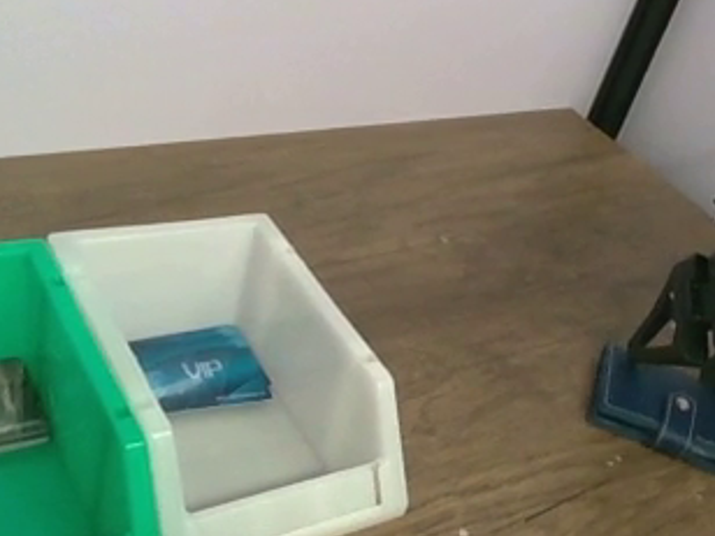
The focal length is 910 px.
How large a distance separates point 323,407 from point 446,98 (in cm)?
45.7

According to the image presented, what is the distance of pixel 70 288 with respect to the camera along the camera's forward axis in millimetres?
435

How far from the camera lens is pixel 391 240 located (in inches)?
26.62

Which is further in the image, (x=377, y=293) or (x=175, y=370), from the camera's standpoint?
(x=377, y=293)

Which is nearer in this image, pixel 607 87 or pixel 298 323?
pixel 298 323

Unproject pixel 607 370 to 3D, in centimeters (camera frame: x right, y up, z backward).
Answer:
(16.3, -6.7, -58.1)

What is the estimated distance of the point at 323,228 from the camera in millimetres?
670

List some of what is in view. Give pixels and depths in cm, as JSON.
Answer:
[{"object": "blue VIP card", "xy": [200, 367], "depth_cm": 51.3}]

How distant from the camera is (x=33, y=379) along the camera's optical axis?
46.6cm

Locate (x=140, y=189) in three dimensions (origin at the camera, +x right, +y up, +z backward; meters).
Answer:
(-0.151, 0.055, -0.655)

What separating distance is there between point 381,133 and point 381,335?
0.278 metres

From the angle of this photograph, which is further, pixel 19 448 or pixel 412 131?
pixel 412 131

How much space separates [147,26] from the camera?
65.2 cm

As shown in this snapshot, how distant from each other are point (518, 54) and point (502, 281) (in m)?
0.299

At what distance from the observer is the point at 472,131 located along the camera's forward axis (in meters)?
0.862

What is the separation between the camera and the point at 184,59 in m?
0.682

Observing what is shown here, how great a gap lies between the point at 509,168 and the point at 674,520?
391 mm

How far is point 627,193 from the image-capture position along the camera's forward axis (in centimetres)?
83.4
